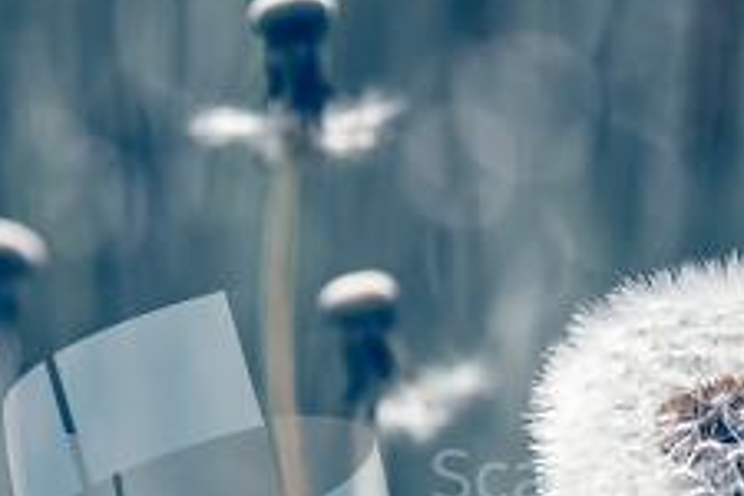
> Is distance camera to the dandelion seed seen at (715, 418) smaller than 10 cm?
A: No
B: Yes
A: No
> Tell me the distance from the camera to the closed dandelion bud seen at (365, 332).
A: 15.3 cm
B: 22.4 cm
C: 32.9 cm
B: 22.4 cm
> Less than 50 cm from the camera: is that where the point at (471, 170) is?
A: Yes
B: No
A: Yes
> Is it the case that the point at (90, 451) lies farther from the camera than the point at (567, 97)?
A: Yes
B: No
B: No
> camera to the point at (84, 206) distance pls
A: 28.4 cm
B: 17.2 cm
A: 28.4 cm
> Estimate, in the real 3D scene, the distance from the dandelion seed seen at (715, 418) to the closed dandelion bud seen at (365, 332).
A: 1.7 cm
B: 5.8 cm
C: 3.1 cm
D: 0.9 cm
B: 5.8 cm
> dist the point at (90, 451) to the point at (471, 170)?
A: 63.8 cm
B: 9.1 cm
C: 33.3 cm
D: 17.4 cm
B: 9.1 cm
